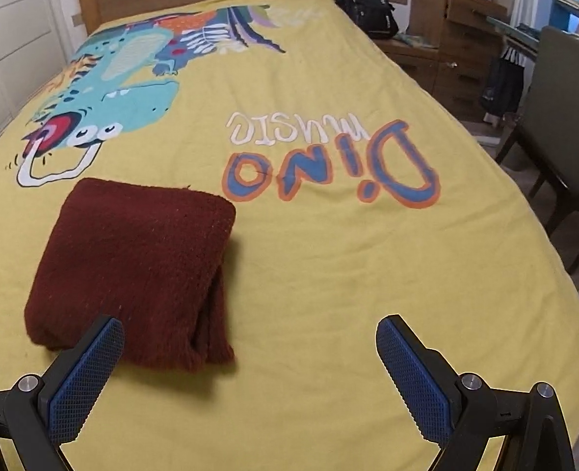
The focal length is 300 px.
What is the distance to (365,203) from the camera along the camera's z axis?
1.389ft

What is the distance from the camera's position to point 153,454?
0.718 feet

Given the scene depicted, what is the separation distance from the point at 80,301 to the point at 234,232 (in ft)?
0.703

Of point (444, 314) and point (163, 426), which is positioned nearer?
point (163, 426)

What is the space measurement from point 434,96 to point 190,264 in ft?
5.961

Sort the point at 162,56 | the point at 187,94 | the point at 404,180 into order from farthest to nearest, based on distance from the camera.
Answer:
the point at 162,56, the point at 187,94, the point at 404,180

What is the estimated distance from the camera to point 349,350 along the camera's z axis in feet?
0.991

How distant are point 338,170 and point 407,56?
1370mm

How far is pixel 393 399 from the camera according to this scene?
0.266 meters

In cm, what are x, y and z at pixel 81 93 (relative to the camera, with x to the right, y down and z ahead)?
(-66.5, -46.6, 73.4)

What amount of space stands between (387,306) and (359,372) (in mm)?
84

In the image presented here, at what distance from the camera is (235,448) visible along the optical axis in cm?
23.3

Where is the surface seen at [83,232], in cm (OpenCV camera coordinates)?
(-23.7, -0.3, 29.1)

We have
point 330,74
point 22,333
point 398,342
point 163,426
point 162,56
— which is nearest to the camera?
point 398,342

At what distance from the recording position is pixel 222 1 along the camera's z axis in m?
1.175

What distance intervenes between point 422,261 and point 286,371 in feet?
0.720

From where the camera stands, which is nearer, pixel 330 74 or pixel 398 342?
pixel 398 342

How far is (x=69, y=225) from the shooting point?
11.61 inches

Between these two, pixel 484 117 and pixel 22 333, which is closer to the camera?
pixel 22 333

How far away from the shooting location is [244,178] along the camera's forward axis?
1.497ft

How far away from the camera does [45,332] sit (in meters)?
0.232

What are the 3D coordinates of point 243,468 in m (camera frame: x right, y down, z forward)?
(-0.035, 0.219, 0.221)

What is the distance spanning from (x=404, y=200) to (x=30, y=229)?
62.4 cm
